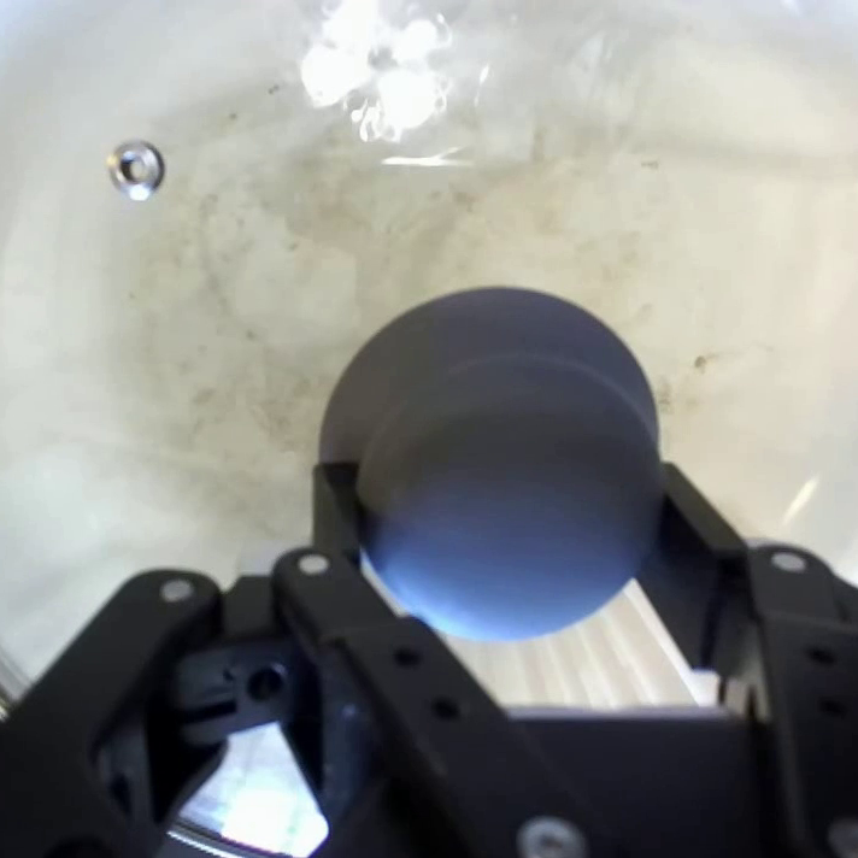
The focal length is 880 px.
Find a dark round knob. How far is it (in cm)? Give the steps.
Position in the image: (495, 451)
Edge pixels: (425, 303), (582, 620)
Span in pixels = √((582 − 425)² + (620 − 303)²) = 354 px
Physical span ≈ 6.2 cm
Distance from the camera = focal length × physical span / span in pixels = 880 × 6.2 / 354 = 15.4 cm
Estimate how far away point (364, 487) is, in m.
0.152
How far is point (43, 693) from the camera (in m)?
0.097
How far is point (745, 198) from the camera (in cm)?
24.6
